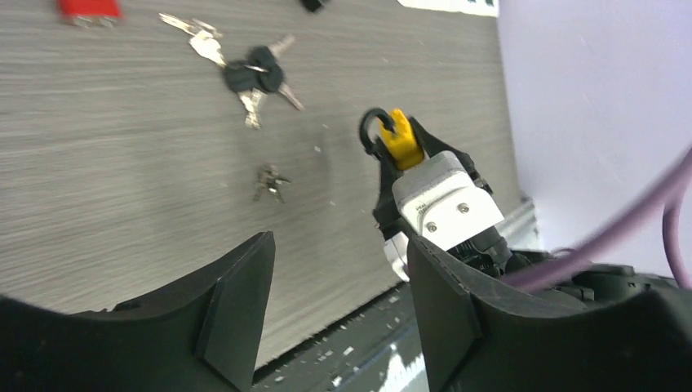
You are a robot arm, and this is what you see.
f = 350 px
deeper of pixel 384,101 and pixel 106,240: pixel 384,101
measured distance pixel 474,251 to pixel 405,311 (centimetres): 25.4
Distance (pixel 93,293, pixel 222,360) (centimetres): 21.9
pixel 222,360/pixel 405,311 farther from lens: pixel 405,311
